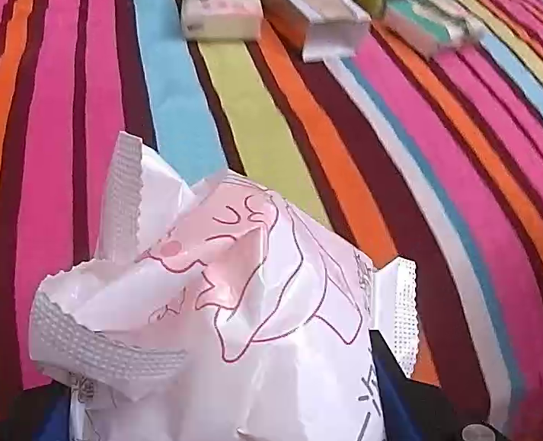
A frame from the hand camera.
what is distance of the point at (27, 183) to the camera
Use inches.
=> 7.7 in.
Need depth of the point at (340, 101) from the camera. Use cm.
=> 26.3 cm.
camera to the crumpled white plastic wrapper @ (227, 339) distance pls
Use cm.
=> 7.7 cm.
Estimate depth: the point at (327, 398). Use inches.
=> 3.2 in.
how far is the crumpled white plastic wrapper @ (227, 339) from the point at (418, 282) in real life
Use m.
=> 0.138 m.
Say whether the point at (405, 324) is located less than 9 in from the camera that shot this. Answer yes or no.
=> Yes.
